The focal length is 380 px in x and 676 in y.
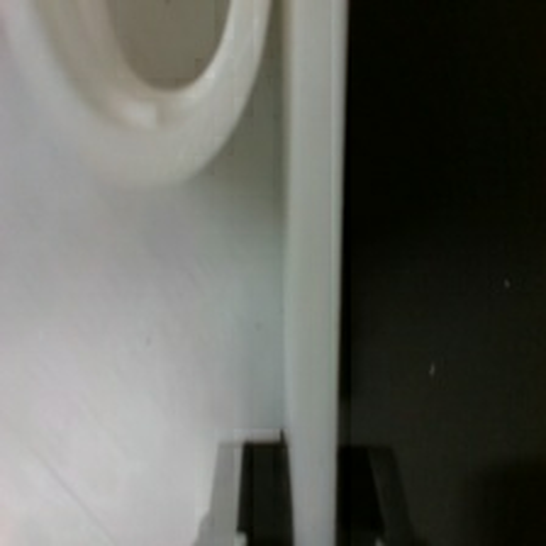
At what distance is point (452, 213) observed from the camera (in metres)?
0.092

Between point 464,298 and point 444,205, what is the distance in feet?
0.049

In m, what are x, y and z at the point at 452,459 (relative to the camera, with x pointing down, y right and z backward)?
(0.029, 0.048, -0.105)

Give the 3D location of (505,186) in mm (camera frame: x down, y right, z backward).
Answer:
(-11, 54, -91)

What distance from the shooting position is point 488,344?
9.9 cm

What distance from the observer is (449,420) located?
10.2 centimetres

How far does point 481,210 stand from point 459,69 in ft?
0.065

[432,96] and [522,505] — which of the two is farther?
[522,505]

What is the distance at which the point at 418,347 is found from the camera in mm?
98

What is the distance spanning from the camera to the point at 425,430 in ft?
0.337

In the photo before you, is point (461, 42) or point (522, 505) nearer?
point (461, 42)

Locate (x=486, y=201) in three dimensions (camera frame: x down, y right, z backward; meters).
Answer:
(-0.009, 0.050, -0.092)

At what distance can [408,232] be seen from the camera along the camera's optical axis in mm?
92

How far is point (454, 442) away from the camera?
10.4 cm

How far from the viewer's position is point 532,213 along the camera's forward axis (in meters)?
0.093

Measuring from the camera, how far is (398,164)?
89 mm

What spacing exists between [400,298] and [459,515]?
0.140ft

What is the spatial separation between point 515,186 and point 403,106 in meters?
0.030

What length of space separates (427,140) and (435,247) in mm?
15
